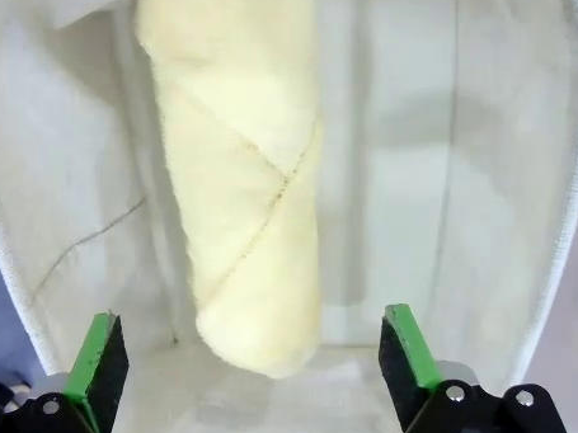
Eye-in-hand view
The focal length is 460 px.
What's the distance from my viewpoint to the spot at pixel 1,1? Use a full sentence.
The distance from the camera to the spot at pixel 1,1 is 118 millimeters.

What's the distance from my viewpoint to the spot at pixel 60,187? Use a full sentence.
The distance from the camera to the spot at pixel 60,187 is 198 millimeters.

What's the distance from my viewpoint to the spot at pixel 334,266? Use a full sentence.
The distance from the camera to the spot at pixel 334,266 is 313 millimeters.

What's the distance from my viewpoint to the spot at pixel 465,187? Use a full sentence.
The distance from the camera to the spot at pixel 465,187 is 261 millimeters.

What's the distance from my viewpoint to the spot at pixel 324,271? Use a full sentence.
The distance from the camera to the spot at pixel 324,271 is 315 millimeters.

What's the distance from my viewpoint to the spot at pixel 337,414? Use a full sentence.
The distance from the camera to the spot at pixel 337,414 is 295 millimeters.

